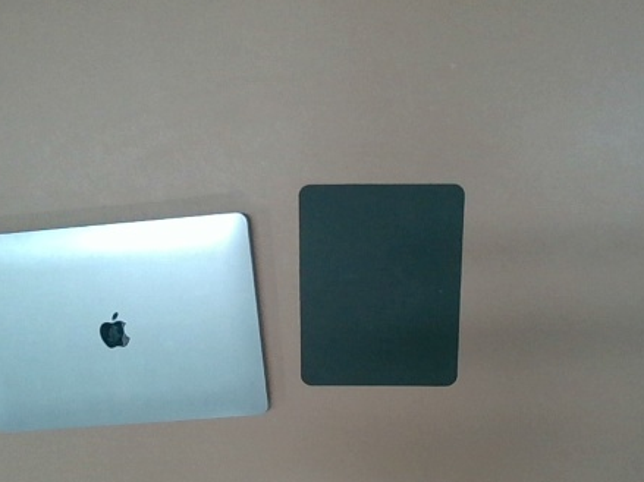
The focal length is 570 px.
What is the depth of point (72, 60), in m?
0.543
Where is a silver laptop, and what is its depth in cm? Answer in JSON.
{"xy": [110, 323], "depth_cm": 58.6}
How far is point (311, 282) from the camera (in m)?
0.580
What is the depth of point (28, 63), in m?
0.544
